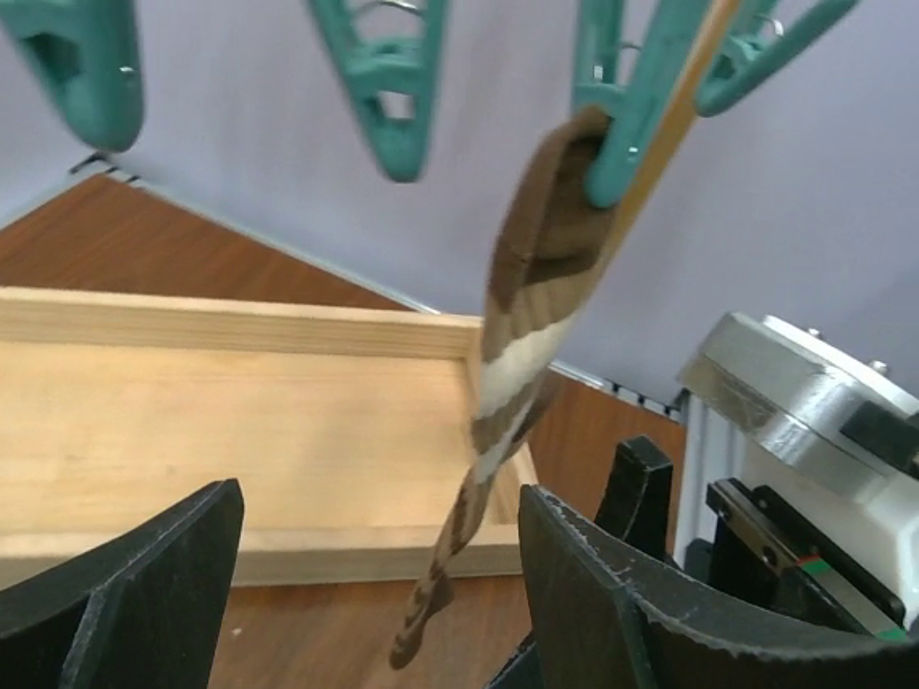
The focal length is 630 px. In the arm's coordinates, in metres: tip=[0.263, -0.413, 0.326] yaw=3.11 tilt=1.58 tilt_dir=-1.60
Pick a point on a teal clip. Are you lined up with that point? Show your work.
Teal clip: pixel (386, 65)
Where the gripper would land if it went straight down: below the picture
Offset right in the picture: about -0.011 m
Offset up in the picture: about 0.054 m
Picture right, in the arm's axes = (cos(yaw), sin(yaw)) = (cos(3.11), sin(3.11)) = (-1.000, 0.032)
Picture up, in the arm's axes = (-sin(yaw), cos(yaw)) = (-0.032, -1.000)
Move = offset right * picture right + offset up * picture up = -0.011 * (-1.000, 0.032) + 0.054 * (-0.032, -1.000) = (0.009, -0.054) m
Target = tip + move = (0.263, -0.413) + (0.009, -0.054) = (0.272, -0.467) m
Distance to move = sqrt(0.009^2 + (-0.054)^2) = 0.055 m
Lined up (within 0.02 m)? 0.055 >= 0.02, so no
